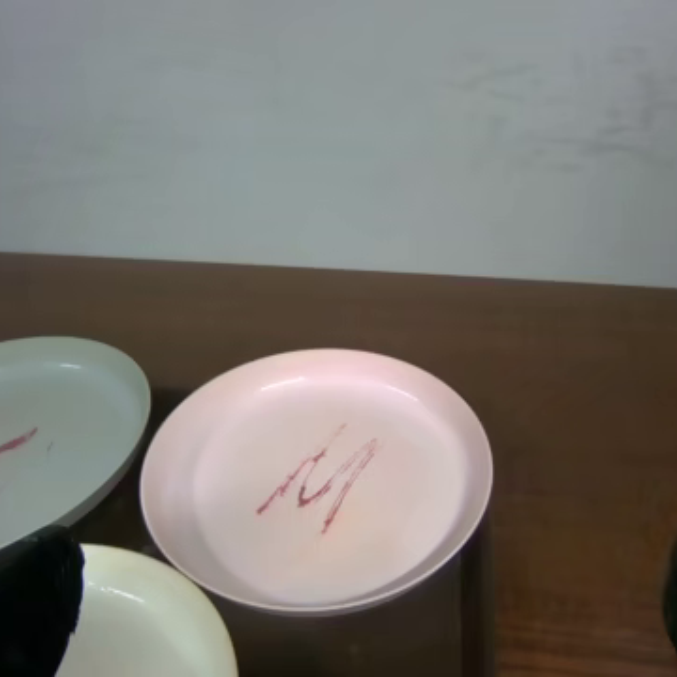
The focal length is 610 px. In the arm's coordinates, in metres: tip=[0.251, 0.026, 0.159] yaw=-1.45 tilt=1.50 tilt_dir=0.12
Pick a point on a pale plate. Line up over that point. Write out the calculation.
Pale plate: at (151, 627)
Where the gripper would land: below the picture
Offset right in the picture ≈ -0.095 m
Offset up in the picture ≈ 0.102 m
Picture right, in the arm's axes = (cos(yaw), sin(yaw)) = (cos(-1.45), sin(-1.45)) = (0.121, -0.993)
Picture up, in the arm's axes = (-sin(yaw), cos(yaw)) = (0.993, 0.121)
Move = offset right · picture right + offset up · picture up = -0.095 · (0.121, -0.993) + 0.102 · (0.993, 0.121) = (0.090, 0.107) m
New position = tip + move = (0.251, 0.026) + (0.090, 0.107) = (0.341, 0.133) m
Length of the move = √(0.090² + 0.107²) = 0.140 m
Lined up before the move (within 0.02 m)? 0.140 ≥ 0.02, so no
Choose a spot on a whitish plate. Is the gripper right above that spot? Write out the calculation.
Whitish plate: at (318, 472)
Where the gripper would land: below the picture
Offset right in the picture ≈ -0.030 m
Offset up in the picture ≈ 0.200 m
Picture right, in the arm's axes = (cos(yaw), sin(yaw)) = (cos(-1.45), sin(-1.45)) = (0.121, -0.993)
Picture up, in the arm's axes = (-sin(yaw), cos(yaw)) = (0.993, 0.121)
Move = offset right · picture right + offset up · picture up = -0.030 · (0.121, -0.993) + 0.200 · (0.993, 0.121) = (0.195, 0.054) m
New position = tip + move = (0.251, 0.026) + (0.195, 0.054) = (0.446, 0.080) m
Length of the move = √(0.195² + 0.054²) = 0.202 m
Lined up (within 0.02 m)? 0.202 ≥ 0.02, so no
